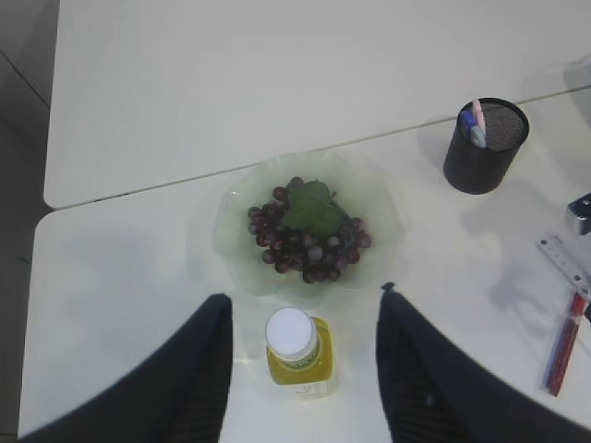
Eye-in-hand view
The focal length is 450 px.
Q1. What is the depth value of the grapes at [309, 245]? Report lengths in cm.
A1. 56.1 cm

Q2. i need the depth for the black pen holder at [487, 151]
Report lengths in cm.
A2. 54.2 cm

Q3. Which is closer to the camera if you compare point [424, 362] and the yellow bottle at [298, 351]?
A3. point [424, 362]

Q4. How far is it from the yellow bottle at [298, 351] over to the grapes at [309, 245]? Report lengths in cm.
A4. 21.7 cm

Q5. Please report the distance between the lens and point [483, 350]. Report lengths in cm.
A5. 53.0 cm

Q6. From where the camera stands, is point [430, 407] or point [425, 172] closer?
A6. point [430, 407]

